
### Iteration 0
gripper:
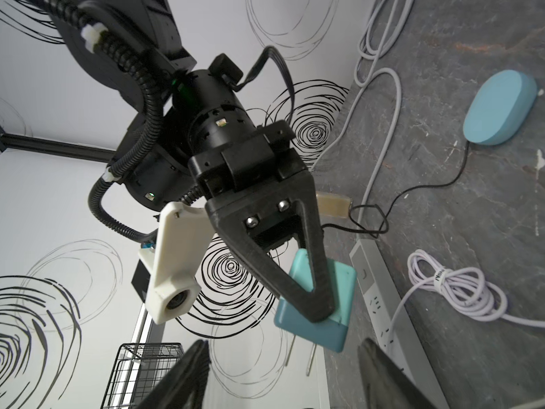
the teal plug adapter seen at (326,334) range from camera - 5 inches

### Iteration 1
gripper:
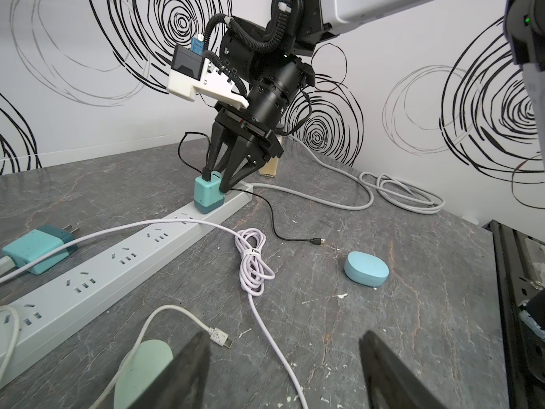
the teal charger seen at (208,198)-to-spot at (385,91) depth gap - 11 inches
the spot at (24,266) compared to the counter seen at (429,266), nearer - the spot at (24,266)
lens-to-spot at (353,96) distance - 25 inches
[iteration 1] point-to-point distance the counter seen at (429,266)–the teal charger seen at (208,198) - 14 inches
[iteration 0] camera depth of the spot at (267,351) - 22 inches
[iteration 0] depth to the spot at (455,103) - 10 inches
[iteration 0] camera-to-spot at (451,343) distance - 9 inches
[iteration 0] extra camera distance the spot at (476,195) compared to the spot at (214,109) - 2 inches
